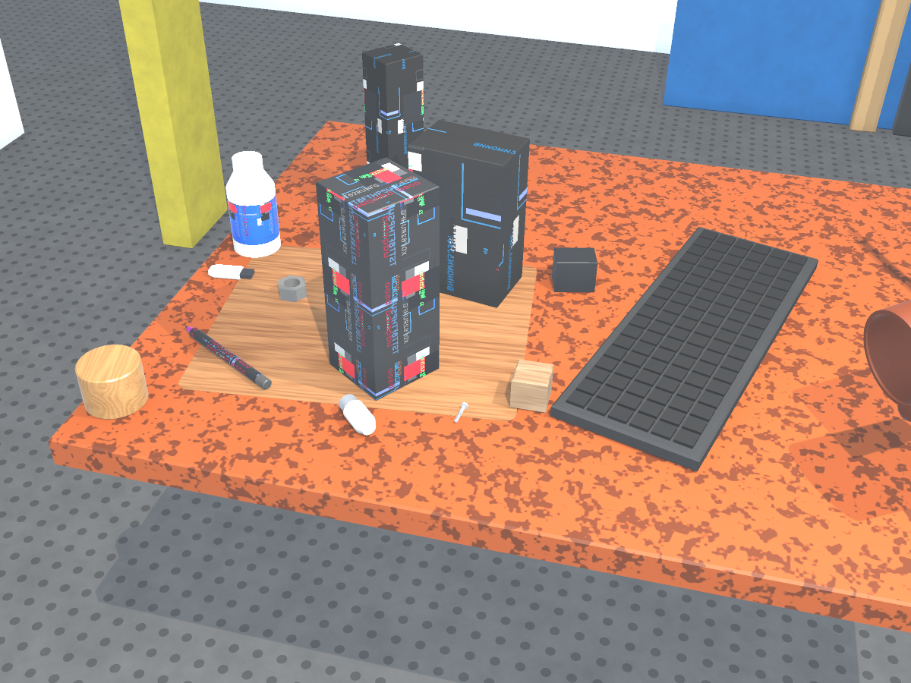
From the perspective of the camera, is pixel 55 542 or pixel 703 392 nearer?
pixel 703 392

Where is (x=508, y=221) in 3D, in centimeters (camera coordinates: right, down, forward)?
(5.0, -11.2, 94.7)

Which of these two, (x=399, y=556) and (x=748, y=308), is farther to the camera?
(x=399, y=556)

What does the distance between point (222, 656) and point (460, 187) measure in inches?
35.19

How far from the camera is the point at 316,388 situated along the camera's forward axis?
88.1 cm

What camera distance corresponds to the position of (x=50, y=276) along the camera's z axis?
2.32 meters

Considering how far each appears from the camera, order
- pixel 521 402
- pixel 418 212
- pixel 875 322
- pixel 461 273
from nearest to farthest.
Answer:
pixel 875 322
pixel 418 212
pixel 521 402
pixel 461 273

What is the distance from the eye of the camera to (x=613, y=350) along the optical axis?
0.90m

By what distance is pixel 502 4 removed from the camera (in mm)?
3607

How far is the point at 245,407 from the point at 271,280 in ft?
0.66

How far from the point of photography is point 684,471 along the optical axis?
800mm

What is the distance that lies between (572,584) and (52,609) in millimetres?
809

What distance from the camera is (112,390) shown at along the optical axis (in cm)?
82.7

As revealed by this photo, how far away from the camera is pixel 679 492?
30.77 inches

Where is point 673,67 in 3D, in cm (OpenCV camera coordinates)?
(66.5, -83.9, 308.3)

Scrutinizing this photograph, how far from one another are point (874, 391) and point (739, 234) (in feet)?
0.92

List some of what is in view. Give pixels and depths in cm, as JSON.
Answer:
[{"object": "box", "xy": [381, 275], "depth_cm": 80.0}, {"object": "keyboard", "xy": [688, 347], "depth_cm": 90.6}]

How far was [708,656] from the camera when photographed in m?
1.49
